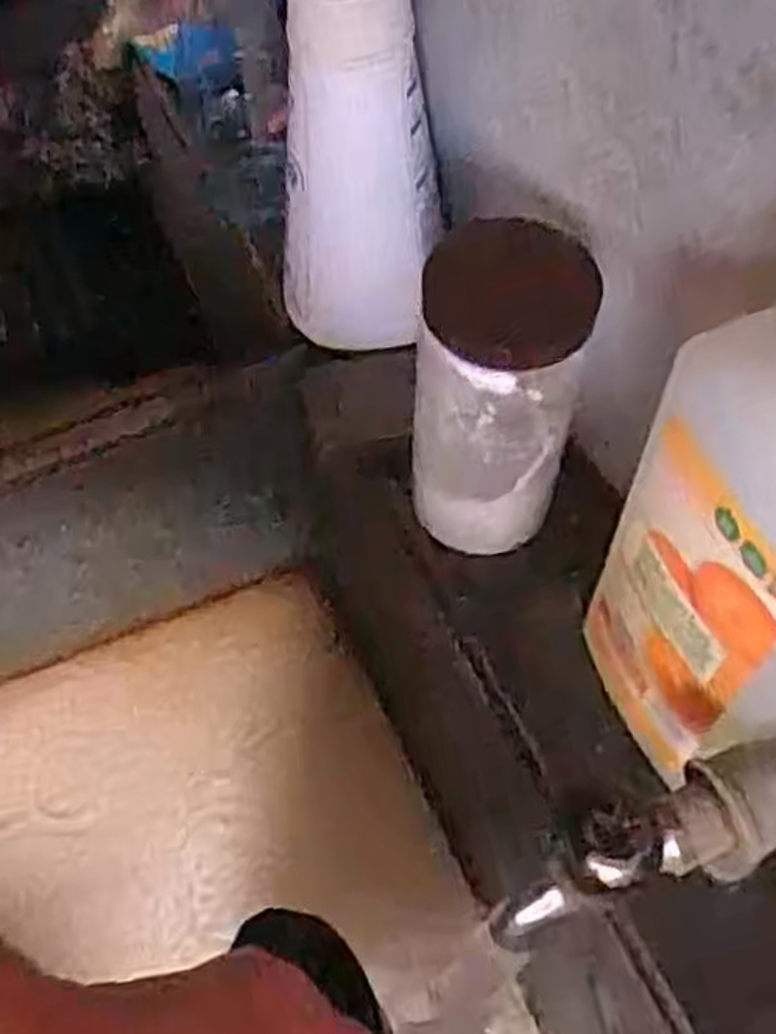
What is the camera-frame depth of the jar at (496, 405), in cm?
42.7
